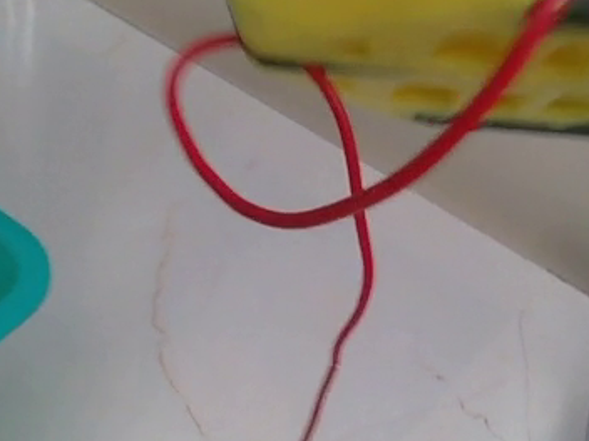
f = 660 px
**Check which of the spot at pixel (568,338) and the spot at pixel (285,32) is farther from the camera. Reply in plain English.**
The spot at pixel (568,338) sits farther back.

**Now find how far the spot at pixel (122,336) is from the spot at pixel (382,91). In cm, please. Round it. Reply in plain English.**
Best guess: 33 cm.

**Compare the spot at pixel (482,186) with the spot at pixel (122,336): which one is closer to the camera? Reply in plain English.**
The spot at pixel (122,336) is closer.

